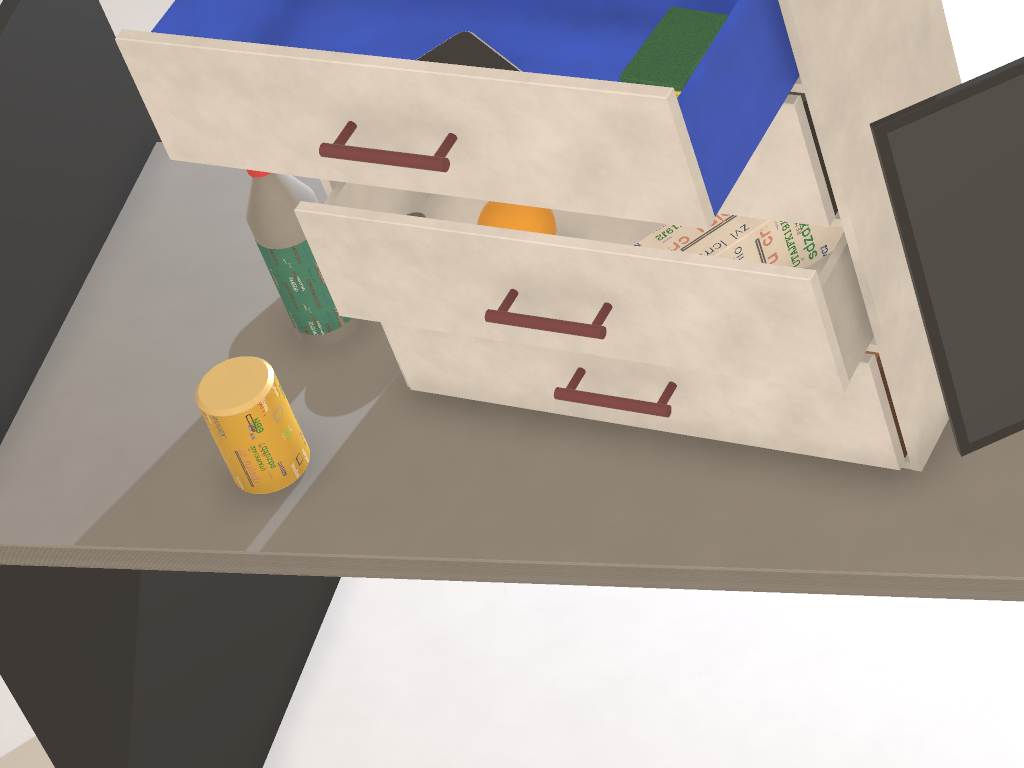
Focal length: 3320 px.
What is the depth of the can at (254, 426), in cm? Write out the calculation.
Actual size ~ 12.6 cm
Edge pixels: (223, 361), (283, 488)
Apparent size = sqrt((283 - 223)**2 + (488 - 361)**2) = 140 px
Depth = focal length * actual size / apparent size = 3320 * 12.6 / 140 = 298.8 cm
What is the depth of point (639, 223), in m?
2.883
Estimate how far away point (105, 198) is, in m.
3.328
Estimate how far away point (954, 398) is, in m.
2.649
